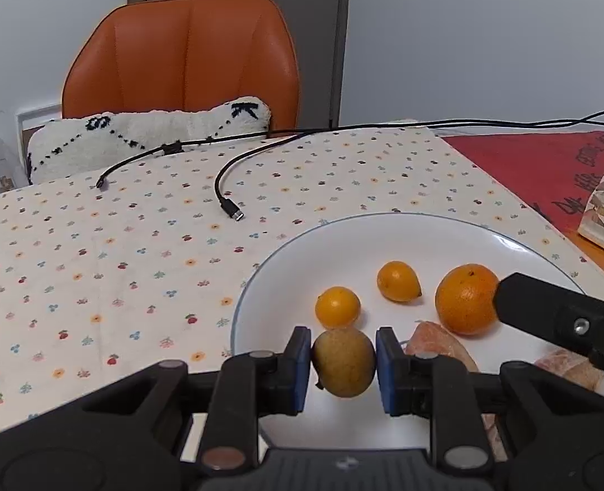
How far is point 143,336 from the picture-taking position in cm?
23.2

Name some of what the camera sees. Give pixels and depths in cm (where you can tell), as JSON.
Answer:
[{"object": "white plate", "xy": [283, 268], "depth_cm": 23.2}, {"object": "dotted tablecloth", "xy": [72, 257], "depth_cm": 28.8}, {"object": "small brown-green round fruit", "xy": [343, 361], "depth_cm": 13.2}, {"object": "larger orange", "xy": [467, 299], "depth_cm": 21.3}, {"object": "peeled citrus segment", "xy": [439, 349]}, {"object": "orange chair", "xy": [183, 57], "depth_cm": 72.9}]

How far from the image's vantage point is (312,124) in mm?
1793

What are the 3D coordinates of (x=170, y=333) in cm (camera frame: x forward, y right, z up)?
(23.5, -7.9, -5.2)

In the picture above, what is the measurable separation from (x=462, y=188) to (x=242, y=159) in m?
0.225

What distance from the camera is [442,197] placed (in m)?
0.372

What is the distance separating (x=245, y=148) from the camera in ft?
1.460

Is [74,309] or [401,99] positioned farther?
[401,99]

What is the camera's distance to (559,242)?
1.005ft

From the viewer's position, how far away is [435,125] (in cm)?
52.9

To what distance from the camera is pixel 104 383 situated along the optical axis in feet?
0.666

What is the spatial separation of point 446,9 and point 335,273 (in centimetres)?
109.5

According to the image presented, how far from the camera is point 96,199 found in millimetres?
360

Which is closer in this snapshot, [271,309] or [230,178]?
[271,309]

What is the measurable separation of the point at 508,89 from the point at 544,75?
0.121 m

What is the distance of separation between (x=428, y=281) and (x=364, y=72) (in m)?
1.437

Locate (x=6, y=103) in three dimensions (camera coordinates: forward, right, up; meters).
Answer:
(1.225, -1.155, 0.529)

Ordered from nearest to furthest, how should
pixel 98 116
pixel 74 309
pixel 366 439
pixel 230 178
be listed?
pixel 366 439 < pixel 74 309 < pixel 230 178 < pixel 98 116
